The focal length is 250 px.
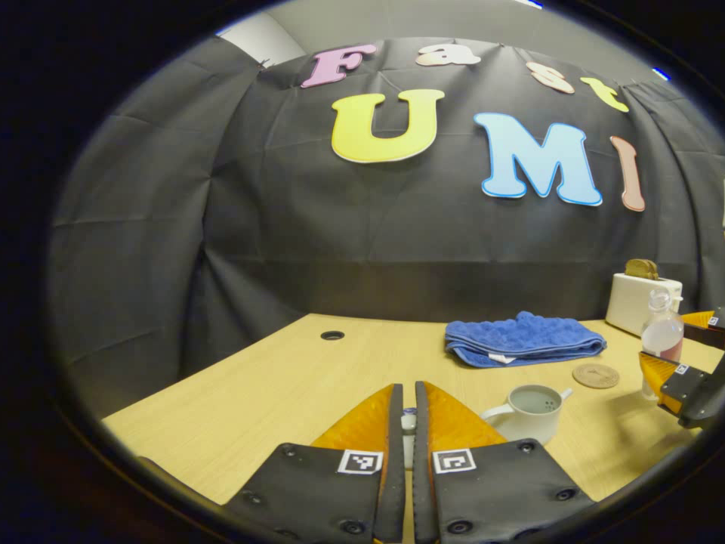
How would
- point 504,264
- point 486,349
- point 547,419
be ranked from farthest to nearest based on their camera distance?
point 504,264 > point 486,349 > point 547,419

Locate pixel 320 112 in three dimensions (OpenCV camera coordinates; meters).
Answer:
(-0.170, -0.593, 0.630)

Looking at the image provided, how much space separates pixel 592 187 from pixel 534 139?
9.46 inches

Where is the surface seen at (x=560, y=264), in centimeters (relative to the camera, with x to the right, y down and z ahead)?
(52.9, -3.0, 49.3)

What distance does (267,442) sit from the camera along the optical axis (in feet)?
0.627

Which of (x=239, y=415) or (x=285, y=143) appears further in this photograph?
(x=285, y=143)

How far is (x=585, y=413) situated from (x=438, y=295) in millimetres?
484

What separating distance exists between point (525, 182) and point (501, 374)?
1.796ft

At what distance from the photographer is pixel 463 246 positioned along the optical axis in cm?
57.1

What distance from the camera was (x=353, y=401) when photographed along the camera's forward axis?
0.292 m

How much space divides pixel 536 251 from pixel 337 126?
27.92 inches

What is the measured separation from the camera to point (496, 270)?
1.815 ft

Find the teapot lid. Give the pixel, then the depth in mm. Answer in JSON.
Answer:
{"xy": [408, 420], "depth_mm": 88}

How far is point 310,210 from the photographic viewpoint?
0.660m

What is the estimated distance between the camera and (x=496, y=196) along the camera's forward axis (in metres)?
0.531

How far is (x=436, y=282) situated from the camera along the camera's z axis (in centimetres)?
60.5

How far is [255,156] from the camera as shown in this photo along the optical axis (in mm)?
677

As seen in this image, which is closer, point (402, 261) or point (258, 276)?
point (402, 261)
